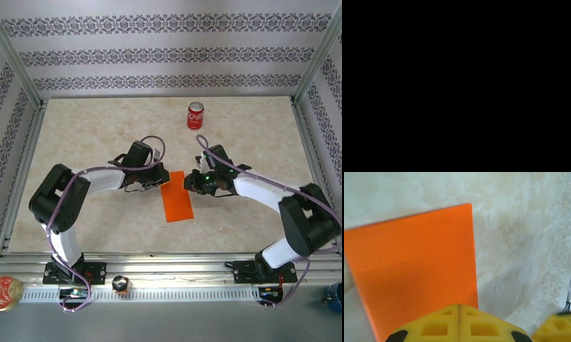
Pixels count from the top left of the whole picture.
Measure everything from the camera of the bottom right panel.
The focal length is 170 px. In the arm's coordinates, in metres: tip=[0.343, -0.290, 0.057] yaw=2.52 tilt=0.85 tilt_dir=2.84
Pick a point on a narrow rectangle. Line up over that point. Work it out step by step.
Narrow rectangle: at (414, 263)
Going straight down, the gripper lands at: (418, 291)
Error right in the picture ≈ -0.002 m
Error up in the picture ≈ 0.021 m
Picture right, in the arm's axes = (cos(yaw), sin(yaw)) = (cos(2.52), sin(2.52)) = (-0.813, 0.582)
Picture up, in the arm's axes = (-sin(yaw), cos(yaw)) = (-0.582, -0.813)
Move = error right × picture right + error up × picture up = -0.002 × (-0.813, 0.582) + 0.021 × (-0.582, -0.813) = (-0.011, -0.018) m
Target = tip + move = (0.343, -0.290) + (-0.011, -0.018) = (0.332, -0.308) m
Length of the move = √((-0.011)² + (-0.018)²) = 0.021 m
Lined up before moving (within 0.02 m)? 0.021 ≥ 0.02, so no
